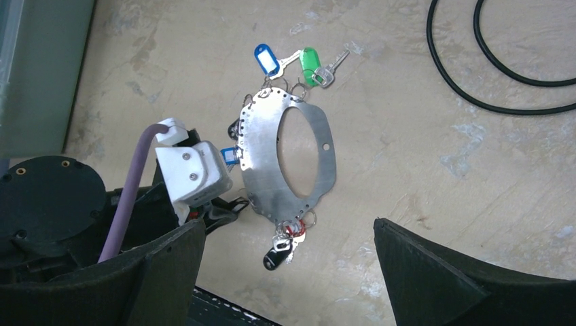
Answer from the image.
Which one's closer to my fingers, the silver key seen at (322,76) or the blue tag seen at (265,56)? Tell me briefly.

That's the silver key.

Measure how far the green tag seen at (308,54) is from the gripper's fingertips. Tell me briefly.

It measures 27.3 cm.

